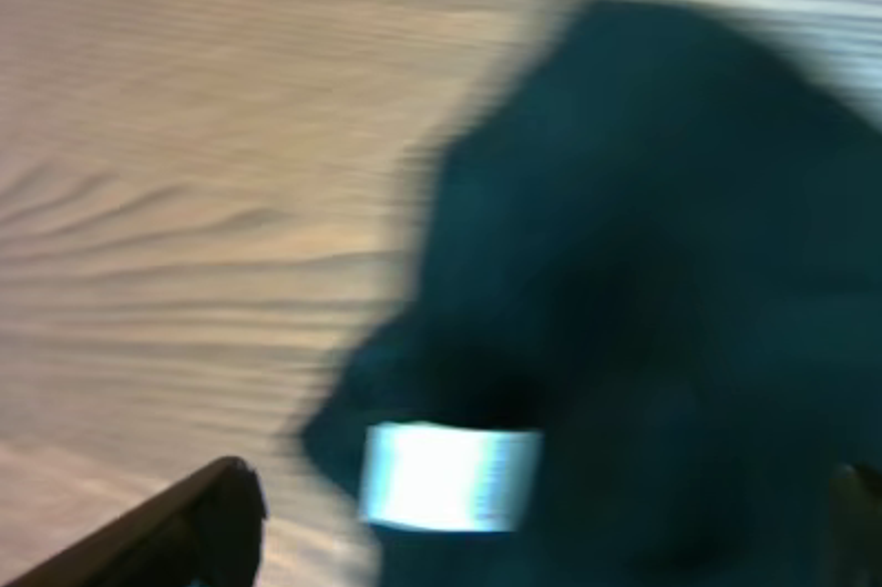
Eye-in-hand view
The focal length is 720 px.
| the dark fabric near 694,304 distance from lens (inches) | 9 |
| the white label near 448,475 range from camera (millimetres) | 258 |
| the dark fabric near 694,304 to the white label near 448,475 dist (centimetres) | 11 |
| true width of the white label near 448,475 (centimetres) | 4 |
